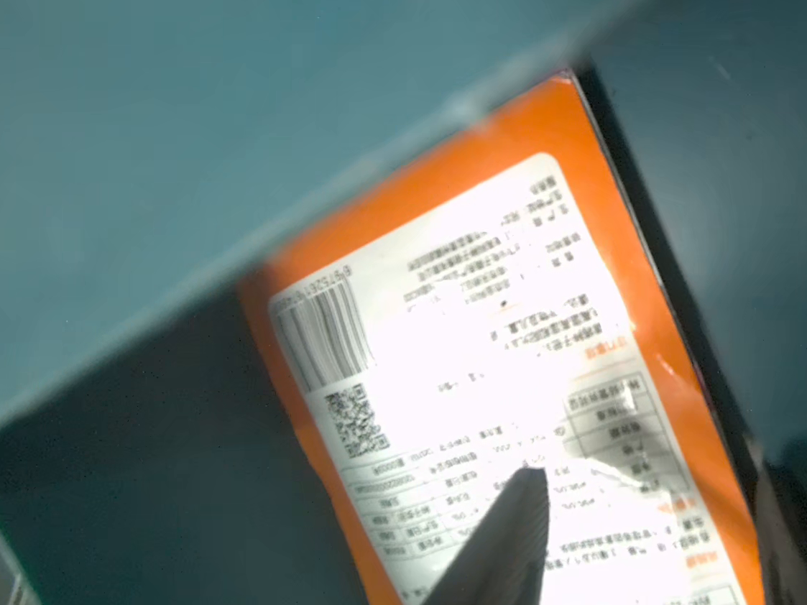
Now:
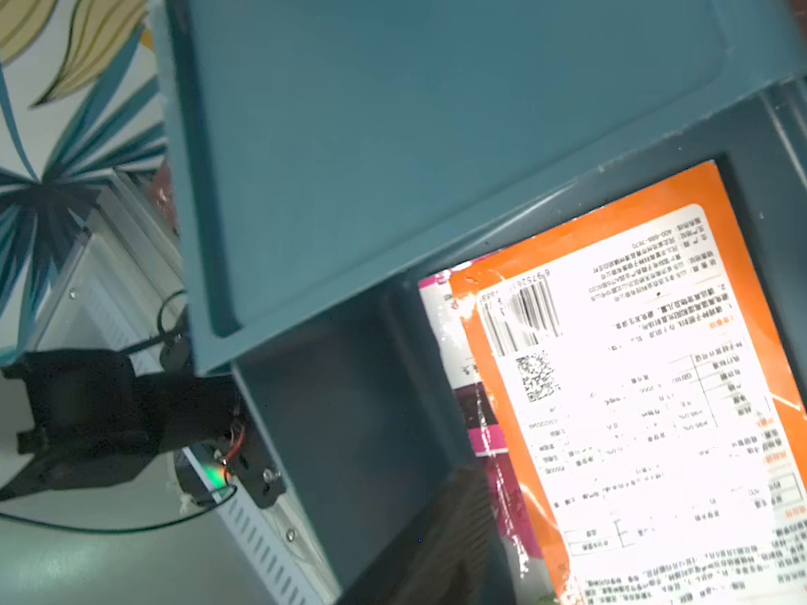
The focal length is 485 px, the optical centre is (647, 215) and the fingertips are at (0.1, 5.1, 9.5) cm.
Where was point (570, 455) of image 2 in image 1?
[410, 534]
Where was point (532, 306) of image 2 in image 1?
[334, 321]
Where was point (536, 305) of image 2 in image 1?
[338, 319]
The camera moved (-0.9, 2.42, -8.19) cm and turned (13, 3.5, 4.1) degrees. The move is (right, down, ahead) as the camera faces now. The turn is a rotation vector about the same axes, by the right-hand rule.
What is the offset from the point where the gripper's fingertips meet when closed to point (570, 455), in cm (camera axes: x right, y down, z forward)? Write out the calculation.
Same point in image 1: (410, 534)
Lens distortion: small
Corrected for the turn = (410, 534) rotated by (-13, -3.5, -4.1) degrees = (349, 764)
Shift in y = 764 - 455 = 309 px
Pixels from centre = 764 - 215 = 549 px
Depth = (focal length × move down - pixels from centre × move ahead) / shift = (485 × 2.42 - 549 × (-8.19)) / 309 = (1173.7 - (-4496.31)) / 309 = 5670.01 / 309 = 18.3 cm
Right of the camera ≈ -2.9 cm
Down from the camera ≈ 8.5 cm
From the fingertips = (right, down, depth) - fingertips = (-2.9, 8.5, 18.3) - (0.1, 5.1, 9.5) = (-3.0, 3.4, 8.8) cm
Between the fingers? no
